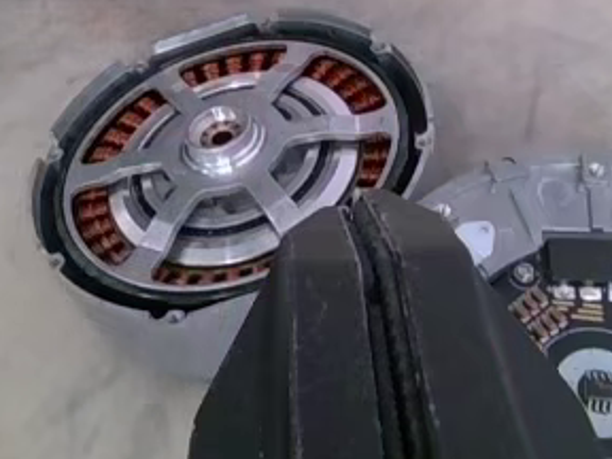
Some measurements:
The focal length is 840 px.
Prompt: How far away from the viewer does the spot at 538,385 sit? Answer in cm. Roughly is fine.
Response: 7

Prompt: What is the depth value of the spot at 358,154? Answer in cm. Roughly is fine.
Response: 20

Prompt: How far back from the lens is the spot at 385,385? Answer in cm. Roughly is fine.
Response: 7

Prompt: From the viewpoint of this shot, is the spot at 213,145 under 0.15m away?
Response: No.

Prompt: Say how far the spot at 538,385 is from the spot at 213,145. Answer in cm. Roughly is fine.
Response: 15

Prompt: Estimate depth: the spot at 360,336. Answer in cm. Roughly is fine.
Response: 7

